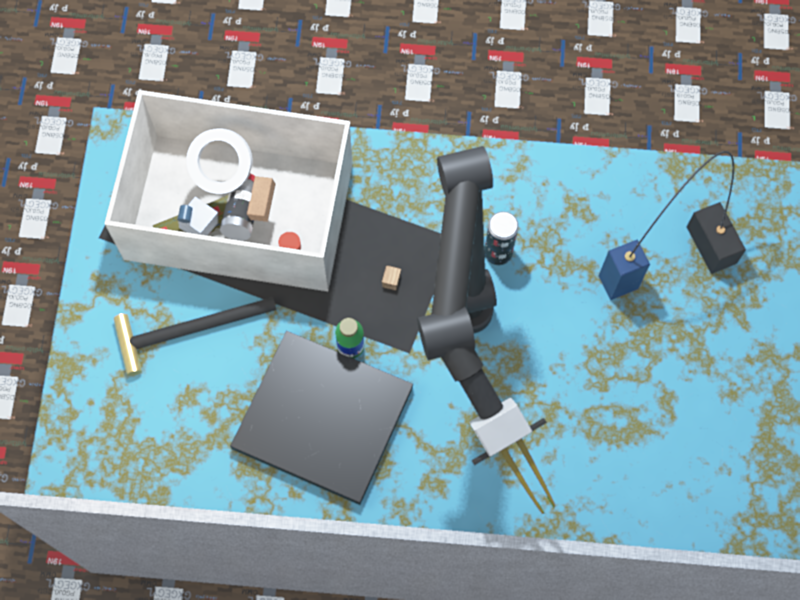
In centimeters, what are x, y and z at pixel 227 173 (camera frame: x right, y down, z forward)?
(-32.3, -23.7, 252.3)

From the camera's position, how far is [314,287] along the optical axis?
96.09 inches

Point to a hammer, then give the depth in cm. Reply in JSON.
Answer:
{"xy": [180, 330], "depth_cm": 239.7}

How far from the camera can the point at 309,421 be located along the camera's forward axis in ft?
7.676

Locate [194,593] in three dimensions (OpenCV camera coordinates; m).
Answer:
(-0.440, 0.628, 2.881)

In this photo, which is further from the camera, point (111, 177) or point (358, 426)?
point (111, 177)

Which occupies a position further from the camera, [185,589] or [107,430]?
[185,589]

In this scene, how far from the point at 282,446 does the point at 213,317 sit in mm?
269

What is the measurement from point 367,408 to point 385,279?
24.2 centimetres

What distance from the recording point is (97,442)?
92.69 inches

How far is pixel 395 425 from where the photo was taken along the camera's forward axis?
2.353 meters

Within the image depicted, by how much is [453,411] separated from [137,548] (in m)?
0.649

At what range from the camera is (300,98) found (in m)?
3.276

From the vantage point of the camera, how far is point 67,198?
3187 millimetres

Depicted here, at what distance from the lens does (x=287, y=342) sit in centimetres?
238.7

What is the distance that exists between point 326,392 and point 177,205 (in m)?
0.464

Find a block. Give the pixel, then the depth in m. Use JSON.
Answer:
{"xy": [200, 219], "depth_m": 2.388}

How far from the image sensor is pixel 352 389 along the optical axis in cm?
235.9
